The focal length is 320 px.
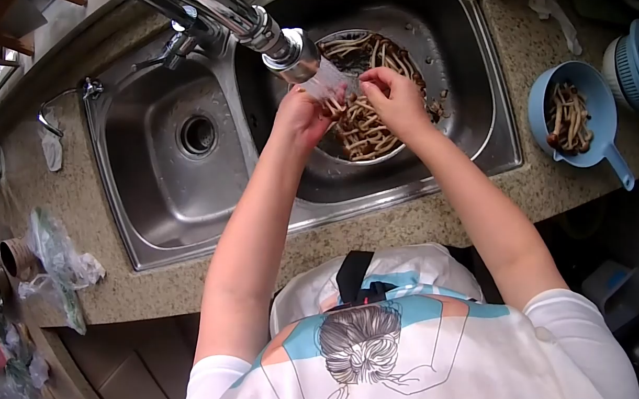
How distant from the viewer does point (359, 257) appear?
0.425 meters

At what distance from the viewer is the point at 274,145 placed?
1.323 feet

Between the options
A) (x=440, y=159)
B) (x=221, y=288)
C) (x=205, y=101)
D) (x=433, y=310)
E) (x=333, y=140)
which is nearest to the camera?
(x=433, y=310)

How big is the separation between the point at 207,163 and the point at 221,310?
467 mm

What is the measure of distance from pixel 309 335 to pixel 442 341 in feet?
0.333

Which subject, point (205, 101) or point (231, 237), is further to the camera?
point (205, 101)

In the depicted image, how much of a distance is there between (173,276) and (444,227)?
501mm

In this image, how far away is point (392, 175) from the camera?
0.644m

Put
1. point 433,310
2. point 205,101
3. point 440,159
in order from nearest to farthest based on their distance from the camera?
point 433,310
point 440,159
point 205,101

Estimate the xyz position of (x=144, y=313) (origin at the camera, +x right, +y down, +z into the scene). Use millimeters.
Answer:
(-379, 244, 592)

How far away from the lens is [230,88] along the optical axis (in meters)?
0.514

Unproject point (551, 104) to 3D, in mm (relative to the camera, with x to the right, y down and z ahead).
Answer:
(384, -158, 419)

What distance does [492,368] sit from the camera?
17.5cm

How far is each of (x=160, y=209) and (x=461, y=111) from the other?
73.1 cm

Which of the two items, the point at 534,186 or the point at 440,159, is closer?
the point at 440,159

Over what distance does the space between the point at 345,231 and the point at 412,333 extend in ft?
0.990

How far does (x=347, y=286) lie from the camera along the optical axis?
14.74 inches

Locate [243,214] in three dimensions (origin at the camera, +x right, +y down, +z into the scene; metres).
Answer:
(-0.089, 0.017, 0.371)

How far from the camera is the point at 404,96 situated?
38.7cm

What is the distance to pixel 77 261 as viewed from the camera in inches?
20.67

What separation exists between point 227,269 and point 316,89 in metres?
0.258

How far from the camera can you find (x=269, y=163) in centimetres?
39.7

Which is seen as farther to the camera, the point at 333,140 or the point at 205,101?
the point at 205,101
